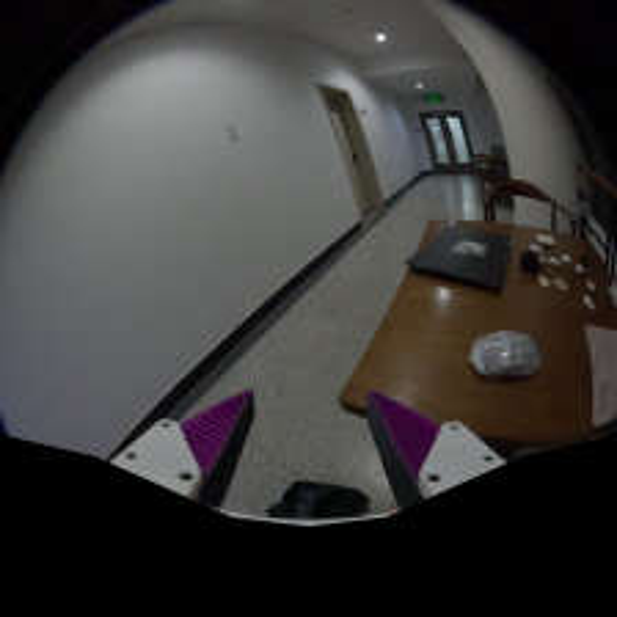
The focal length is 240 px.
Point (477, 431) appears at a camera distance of 19.3 cm.
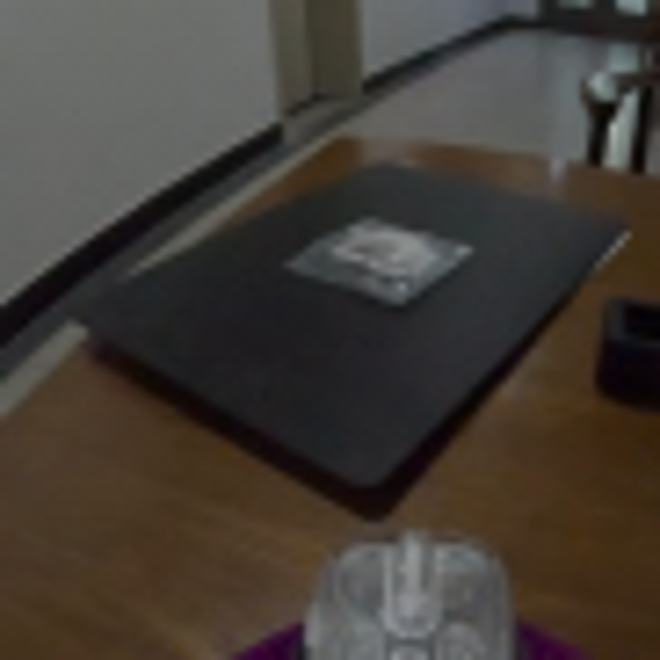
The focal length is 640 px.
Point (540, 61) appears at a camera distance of 475.8 cm.
